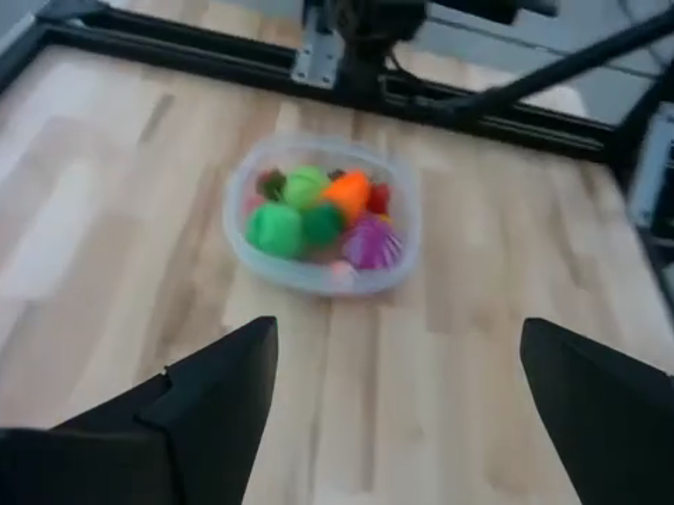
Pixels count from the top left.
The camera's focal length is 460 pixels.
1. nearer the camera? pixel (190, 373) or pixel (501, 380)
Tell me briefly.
Should be pixel (190, 373).
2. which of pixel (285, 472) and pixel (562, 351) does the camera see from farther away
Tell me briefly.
My answer is pixel (285, 472).
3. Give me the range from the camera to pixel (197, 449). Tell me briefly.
Looks like 66 millimeters.
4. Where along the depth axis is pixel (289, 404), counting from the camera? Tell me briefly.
The depth is 388 millimeters.
